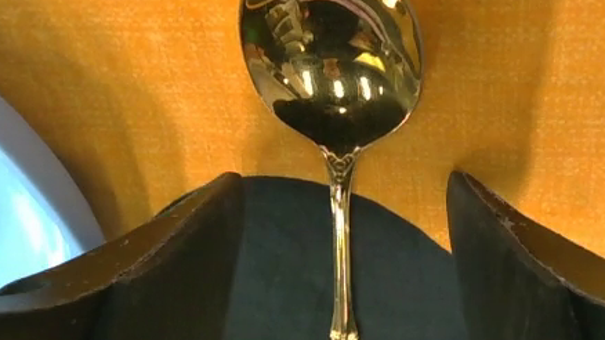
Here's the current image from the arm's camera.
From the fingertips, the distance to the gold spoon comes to 4.8 cm.
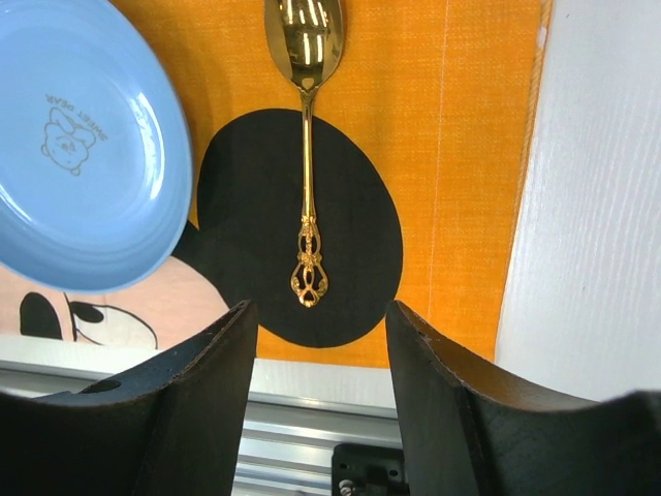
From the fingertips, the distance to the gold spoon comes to 14.8 cm.
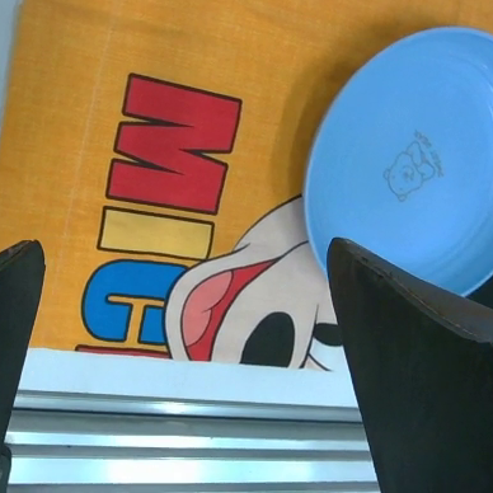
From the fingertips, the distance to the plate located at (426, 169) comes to 27.5 cm.
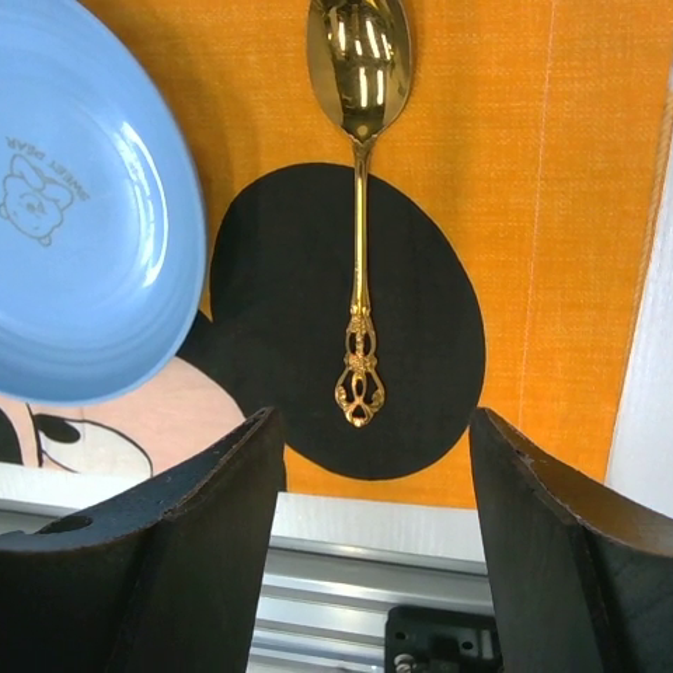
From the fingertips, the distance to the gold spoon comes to 14.2 cm.
